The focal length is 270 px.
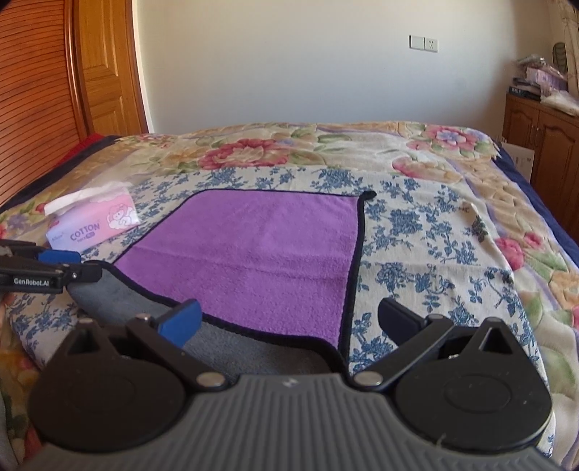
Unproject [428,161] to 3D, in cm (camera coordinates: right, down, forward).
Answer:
(33.5, -18.7, 57.7)

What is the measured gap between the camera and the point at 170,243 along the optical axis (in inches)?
12.42

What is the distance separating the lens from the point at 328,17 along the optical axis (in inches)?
44.37

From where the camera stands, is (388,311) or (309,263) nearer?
(388,311)

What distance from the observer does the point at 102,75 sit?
116.5 centimetres

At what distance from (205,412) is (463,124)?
70.22 inches

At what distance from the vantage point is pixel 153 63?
1446 mm

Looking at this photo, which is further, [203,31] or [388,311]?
[203,31]

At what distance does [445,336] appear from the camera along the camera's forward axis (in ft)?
0.237

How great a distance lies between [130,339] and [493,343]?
12.4cm

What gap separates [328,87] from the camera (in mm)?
1385

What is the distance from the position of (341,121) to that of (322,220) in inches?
53.59

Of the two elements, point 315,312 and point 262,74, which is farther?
point 262,74

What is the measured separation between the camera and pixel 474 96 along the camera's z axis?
1154 millimetres

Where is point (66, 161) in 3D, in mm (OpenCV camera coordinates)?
(-791, -269, 667)

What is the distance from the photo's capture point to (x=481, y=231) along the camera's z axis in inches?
11.52

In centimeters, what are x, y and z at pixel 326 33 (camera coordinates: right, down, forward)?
(20.2, -115.7, 118.7)

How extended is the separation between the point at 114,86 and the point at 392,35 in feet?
5.802

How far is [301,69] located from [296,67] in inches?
1.32

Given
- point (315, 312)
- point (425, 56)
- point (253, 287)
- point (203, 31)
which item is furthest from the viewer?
point (203, 31)

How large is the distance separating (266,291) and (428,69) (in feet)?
5.213

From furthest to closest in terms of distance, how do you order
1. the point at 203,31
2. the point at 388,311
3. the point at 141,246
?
the point at 203,31 → the point at 141,246 → the point at 388,311

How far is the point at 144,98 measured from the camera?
1.602m
